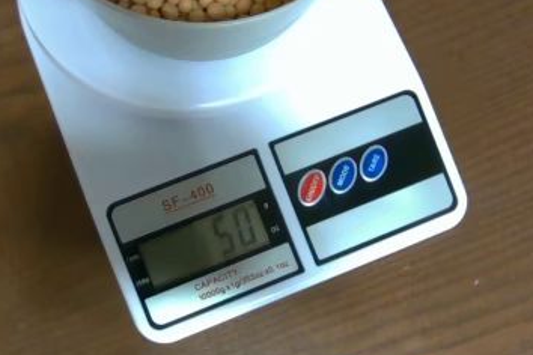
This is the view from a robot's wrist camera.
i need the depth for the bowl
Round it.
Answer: 7 inches
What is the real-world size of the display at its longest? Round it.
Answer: 2 inches
